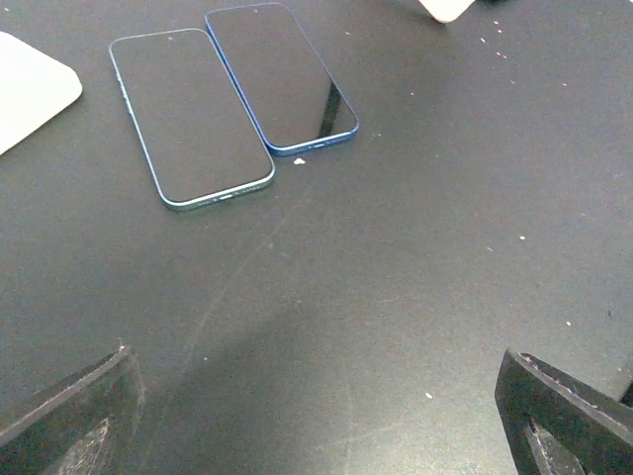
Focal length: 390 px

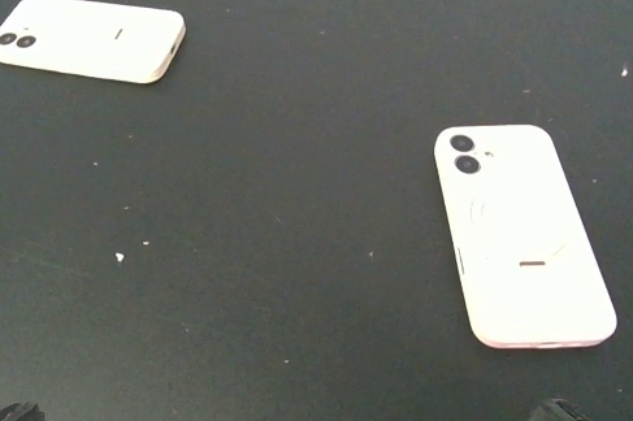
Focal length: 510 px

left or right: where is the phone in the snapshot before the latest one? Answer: Left
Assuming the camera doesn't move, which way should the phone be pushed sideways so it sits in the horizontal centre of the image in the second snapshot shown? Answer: Left
